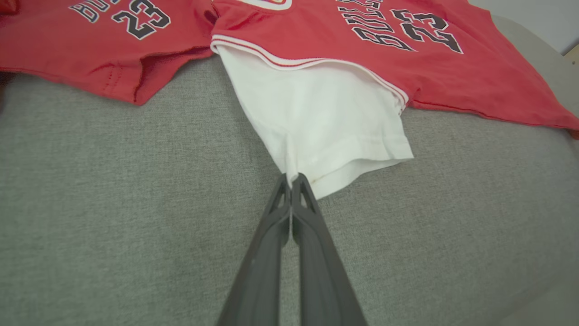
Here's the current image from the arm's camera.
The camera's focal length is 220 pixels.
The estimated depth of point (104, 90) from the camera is 13 cm.
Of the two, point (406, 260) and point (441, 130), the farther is point (441, 130).
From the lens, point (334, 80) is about 16 cm away.
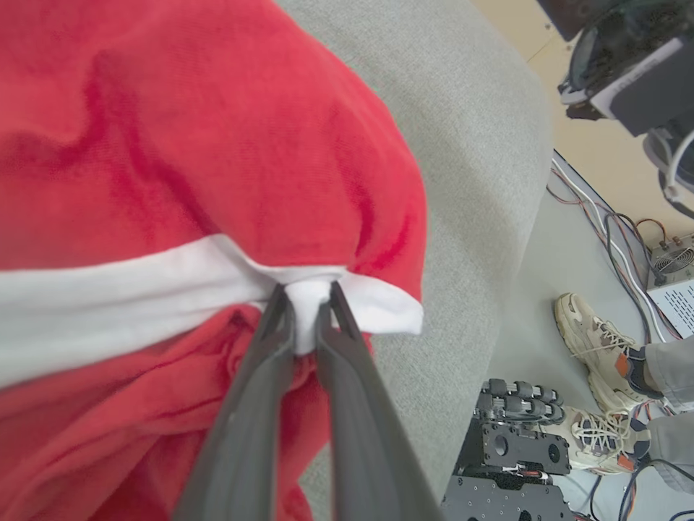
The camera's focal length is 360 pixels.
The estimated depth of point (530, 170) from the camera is 33 cm.
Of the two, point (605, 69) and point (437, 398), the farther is point (437, 398).
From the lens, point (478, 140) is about 30 cm away.
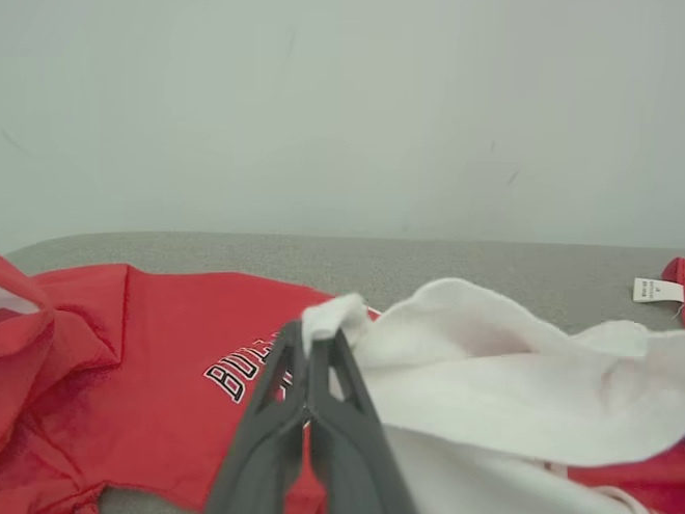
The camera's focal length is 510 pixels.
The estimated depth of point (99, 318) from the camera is 26 cm.
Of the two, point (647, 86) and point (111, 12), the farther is point (647, 86).
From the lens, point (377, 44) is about 51 cm away.
